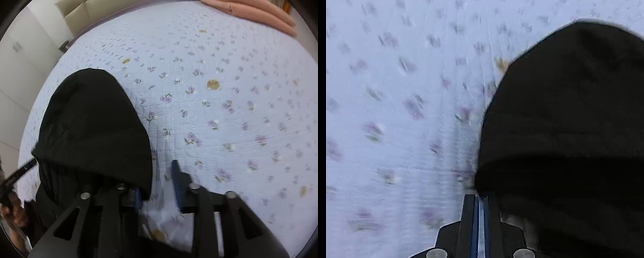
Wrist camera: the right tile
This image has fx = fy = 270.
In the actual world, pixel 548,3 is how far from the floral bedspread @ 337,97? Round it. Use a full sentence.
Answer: The distance of pixel 548,3 from the floral bedspread @ 337,97 is about 11in.
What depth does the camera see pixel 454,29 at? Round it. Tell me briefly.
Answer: Pixel 454,29 appears at a camera distance of 9in.
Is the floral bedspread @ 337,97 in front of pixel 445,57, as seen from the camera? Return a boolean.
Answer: True
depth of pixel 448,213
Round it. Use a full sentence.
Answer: From where the picture was taken, pixel 448,213 is about 6in away.
